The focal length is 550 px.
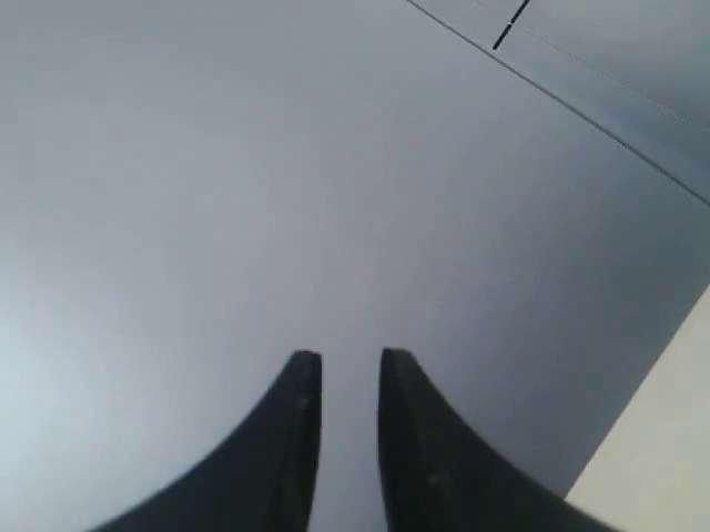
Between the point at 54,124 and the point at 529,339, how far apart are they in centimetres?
93.5

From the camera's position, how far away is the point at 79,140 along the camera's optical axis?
3.319ft

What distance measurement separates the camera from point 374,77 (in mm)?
991

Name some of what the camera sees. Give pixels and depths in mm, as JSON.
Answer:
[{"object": "table", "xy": [666, 467], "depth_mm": 517}]

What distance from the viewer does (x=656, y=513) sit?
1.613 ft

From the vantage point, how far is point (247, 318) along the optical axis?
38.19 inches

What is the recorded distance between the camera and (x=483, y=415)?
3.039 ft

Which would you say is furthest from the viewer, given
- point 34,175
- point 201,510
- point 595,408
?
point 34,175

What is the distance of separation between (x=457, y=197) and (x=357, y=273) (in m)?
0.221

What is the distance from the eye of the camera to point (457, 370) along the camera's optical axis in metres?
0.935

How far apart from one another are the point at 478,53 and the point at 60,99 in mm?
769

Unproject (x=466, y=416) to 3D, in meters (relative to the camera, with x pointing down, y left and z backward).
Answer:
(0.293, -0.191, -0.929)

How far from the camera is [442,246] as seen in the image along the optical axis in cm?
95.9

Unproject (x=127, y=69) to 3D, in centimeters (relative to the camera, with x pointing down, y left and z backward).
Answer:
(-32.2, 41.8, -102.0)

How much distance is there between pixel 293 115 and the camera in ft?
3.265

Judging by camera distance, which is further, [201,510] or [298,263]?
[298,263]

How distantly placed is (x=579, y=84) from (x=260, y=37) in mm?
582

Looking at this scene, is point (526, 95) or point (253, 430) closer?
point (253, 430)
